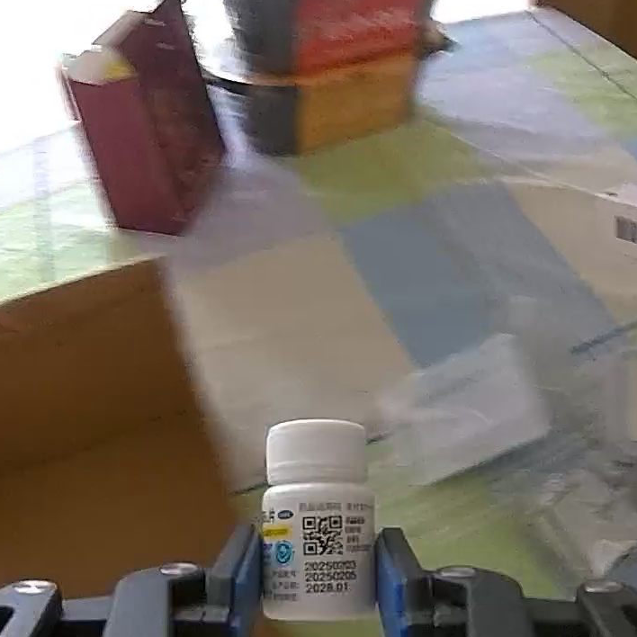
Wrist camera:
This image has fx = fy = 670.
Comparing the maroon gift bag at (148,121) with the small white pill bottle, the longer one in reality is the maroon gift bag.
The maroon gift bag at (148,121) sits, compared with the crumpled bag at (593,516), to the left in the photo.
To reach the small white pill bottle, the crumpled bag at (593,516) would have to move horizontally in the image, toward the left.
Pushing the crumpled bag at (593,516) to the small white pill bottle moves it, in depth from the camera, closer
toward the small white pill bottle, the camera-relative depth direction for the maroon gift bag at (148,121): closer
